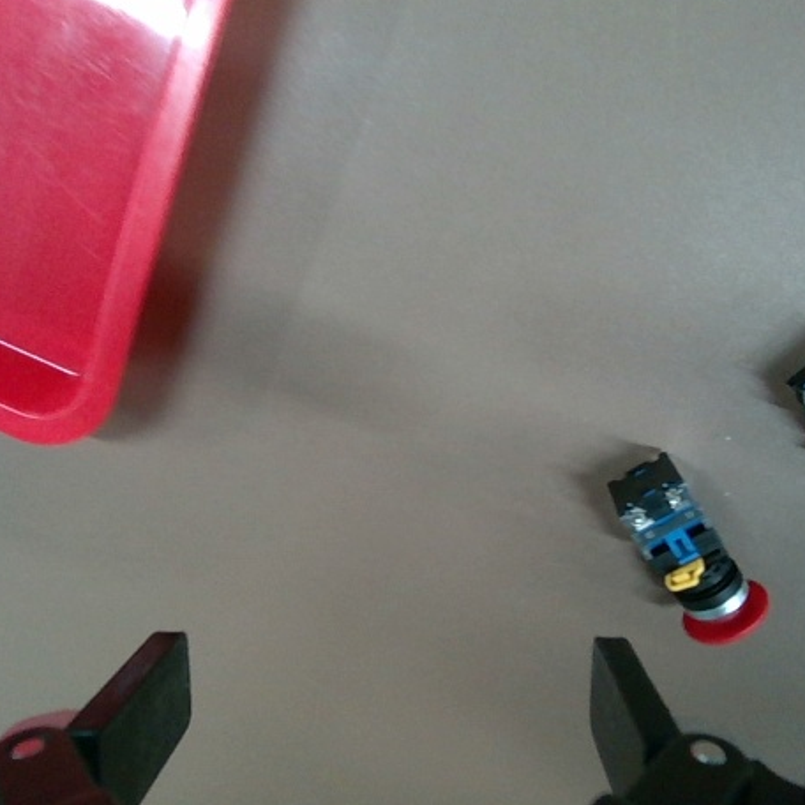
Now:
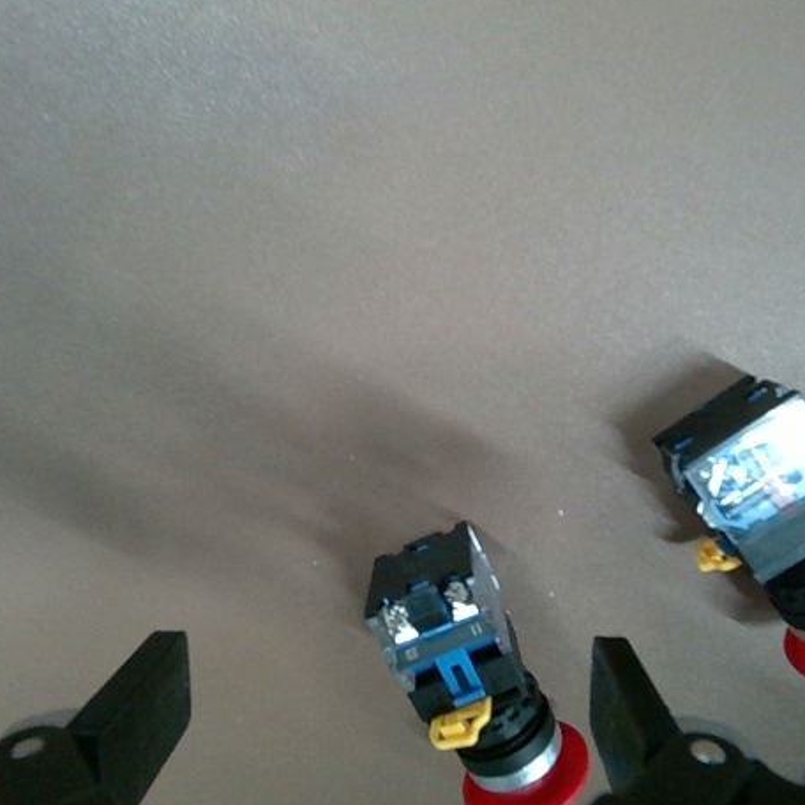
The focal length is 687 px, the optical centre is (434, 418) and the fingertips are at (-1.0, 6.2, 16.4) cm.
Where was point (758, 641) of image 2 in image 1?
out of view
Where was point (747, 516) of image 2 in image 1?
out of view
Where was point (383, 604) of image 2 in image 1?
[628, 507]
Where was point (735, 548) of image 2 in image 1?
out of view
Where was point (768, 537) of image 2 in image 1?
out of view
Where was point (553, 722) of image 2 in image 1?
[741, 576]
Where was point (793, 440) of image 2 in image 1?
out of view
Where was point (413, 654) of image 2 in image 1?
[651, 535]
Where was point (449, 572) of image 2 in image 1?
[665, 483]
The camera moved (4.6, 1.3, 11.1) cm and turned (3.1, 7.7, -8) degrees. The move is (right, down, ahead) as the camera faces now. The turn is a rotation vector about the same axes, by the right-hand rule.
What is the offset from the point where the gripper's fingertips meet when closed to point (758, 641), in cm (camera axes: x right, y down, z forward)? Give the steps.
Same point in image 1: out of view, so can't triangulate
Depth by eye ~ 20.8 cm
Right of the camera = (x - centre x) * depth / focal length = (758 - 434) * 20.8 / 687 = 9.8 cm
Down from the camera = (y - centre y) * depth / focal length = (641 - 418) * 20.8 / 687 = 6.8 cm
From the fingertips = (right, down, depth) - fingertips = (9.8, 6.8, 20.8) - (-1.0, 6.2, 16.4) = (10.8, 0.6, 4.4) cm
Between the fingers? no
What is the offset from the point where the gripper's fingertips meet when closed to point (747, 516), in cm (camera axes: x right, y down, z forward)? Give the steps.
Same point in image 1: out of view, so can't triangulate
Depth by eye ~ 16.7 cm
Right of the camera = (x - centre x) * depth / focal length = (747 - 434) * 16.7 / 687 = 7.6 cm
Down from the camera = (y - centre y) * depth / focal length = (516 - 418) * 16.7 / 687 = 2.4 cm
From the fingertips = (right, down, depth) - fingertips = (7.6, 2.4, 16.7) - (-1.0, 6.2, 16.4) = (8.6, -3.8, 0.3) cm
Between the fingers? no
